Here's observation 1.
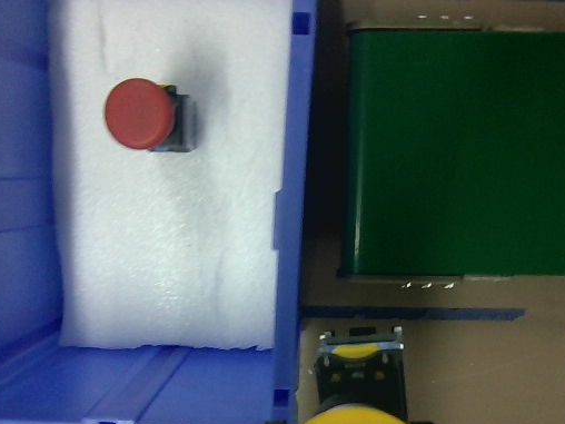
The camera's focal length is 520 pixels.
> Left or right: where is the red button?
Left
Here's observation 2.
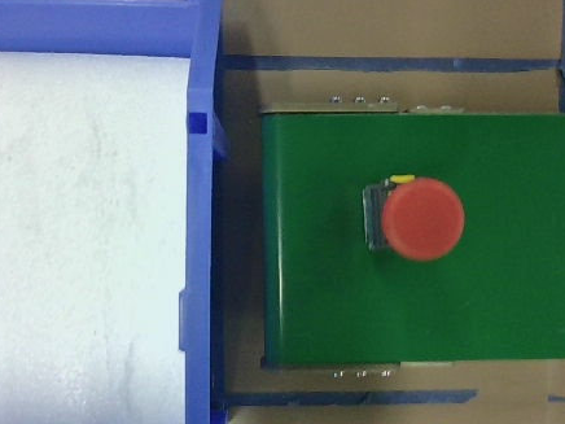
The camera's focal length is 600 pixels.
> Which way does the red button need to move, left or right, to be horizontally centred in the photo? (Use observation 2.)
Left
